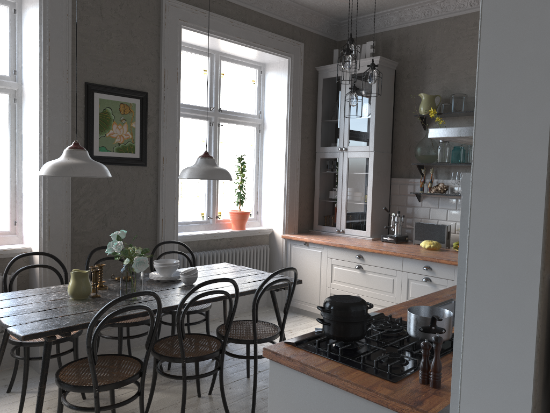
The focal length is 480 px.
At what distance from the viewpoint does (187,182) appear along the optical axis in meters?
8.99

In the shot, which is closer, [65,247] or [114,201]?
[65,247]

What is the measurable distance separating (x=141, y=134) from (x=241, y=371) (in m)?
2.08

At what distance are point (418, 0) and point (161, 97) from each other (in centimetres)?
273

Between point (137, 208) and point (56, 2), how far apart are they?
1.64 metres

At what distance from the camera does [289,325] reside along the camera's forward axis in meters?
4.80

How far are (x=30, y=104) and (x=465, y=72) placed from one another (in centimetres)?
385

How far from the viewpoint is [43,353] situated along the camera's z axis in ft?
7.80

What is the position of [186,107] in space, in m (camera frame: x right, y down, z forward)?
(-1.08, -0.98, 4.71)

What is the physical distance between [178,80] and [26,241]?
1792 millimetres

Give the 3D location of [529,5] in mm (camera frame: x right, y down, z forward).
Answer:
(527, -451, 1071)

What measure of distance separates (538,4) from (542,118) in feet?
0.83

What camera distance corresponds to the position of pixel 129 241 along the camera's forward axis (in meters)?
3.96

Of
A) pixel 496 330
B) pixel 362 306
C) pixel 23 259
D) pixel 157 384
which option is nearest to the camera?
pixel 496 330

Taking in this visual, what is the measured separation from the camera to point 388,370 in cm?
156

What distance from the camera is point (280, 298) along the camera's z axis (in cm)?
531

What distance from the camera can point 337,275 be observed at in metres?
4.76

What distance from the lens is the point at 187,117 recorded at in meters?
4.75

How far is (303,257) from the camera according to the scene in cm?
507

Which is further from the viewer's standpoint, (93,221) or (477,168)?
(93,221)

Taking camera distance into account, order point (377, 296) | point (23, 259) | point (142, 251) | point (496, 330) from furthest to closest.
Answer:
point (377, 296), point (23, 259), point (142, 251), point (496, 330)

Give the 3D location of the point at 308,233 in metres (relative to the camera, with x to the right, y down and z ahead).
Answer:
(0.14, 0.31, 5.47)

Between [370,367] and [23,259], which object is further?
[23,259]
